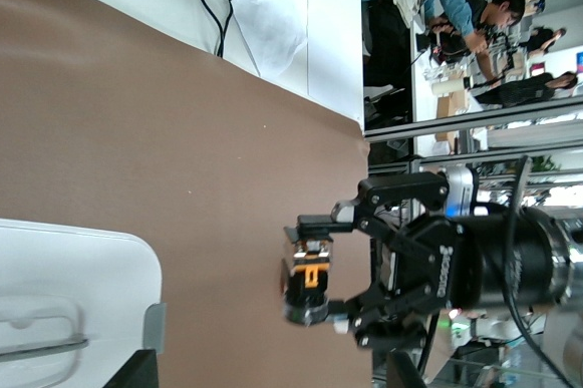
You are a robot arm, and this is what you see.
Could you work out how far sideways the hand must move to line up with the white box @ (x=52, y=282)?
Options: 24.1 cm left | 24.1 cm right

24.1 cm left

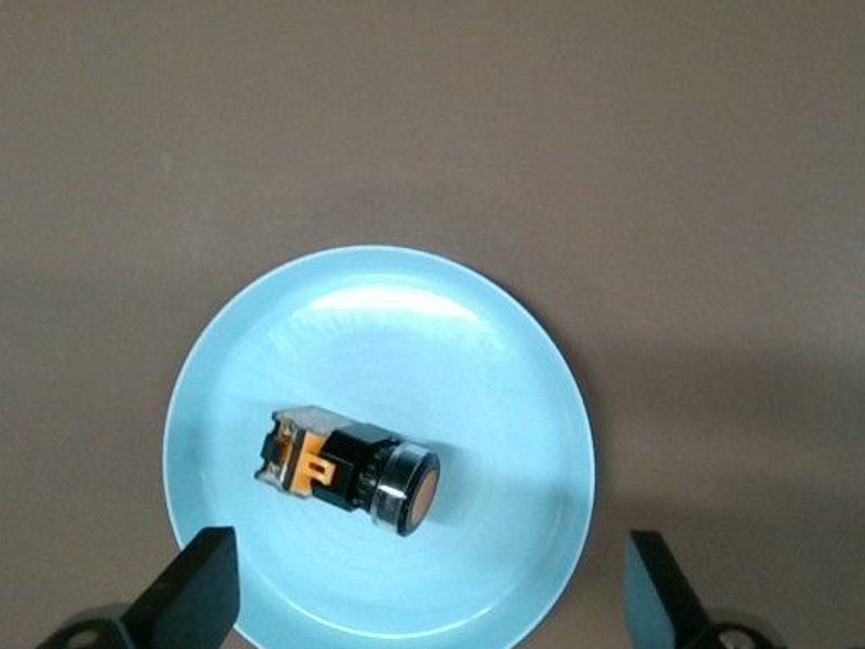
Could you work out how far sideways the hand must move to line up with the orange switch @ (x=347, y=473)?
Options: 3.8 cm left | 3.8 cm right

3.8 cm left

